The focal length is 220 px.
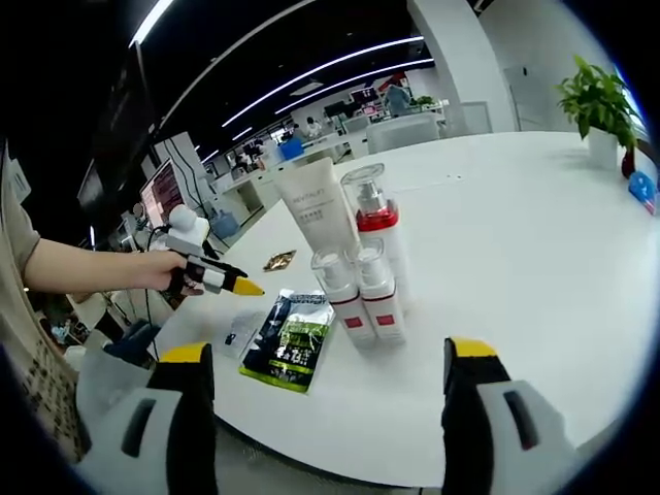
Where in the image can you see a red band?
[373, 222]

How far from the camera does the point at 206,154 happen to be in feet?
14.609

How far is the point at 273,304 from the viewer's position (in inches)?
13.60

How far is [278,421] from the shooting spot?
0.556 feet

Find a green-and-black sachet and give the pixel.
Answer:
(292, 340)

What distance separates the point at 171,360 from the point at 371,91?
5.061m

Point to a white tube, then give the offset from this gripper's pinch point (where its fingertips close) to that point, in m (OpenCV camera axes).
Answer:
(315, 211), offset (-0.023, -0.088, 0.071)

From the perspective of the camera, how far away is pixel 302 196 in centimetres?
19.4

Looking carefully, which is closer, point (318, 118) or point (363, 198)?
point (363, 198)

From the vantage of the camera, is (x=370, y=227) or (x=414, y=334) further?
(x=414, y=334)

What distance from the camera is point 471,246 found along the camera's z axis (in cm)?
26.9

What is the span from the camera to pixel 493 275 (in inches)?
8.31

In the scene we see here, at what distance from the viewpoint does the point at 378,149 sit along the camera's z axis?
1.126 metres

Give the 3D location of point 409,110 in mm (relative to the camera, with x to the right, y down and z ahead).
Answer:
(1389, -2303, 2957)

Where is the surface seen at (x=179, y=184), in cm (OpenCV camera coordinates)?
(-44.4, -18.9, 52.4)

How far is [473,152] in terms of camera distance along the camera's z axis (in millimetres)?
578

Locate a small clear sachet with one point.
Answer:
[239, 333]

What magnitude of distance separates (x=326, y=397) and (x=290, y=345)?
0.296 ft

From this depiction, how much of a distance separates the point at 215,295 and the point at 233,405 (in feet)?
1.002

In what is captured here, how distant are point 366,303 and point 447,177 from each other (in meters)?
0.478
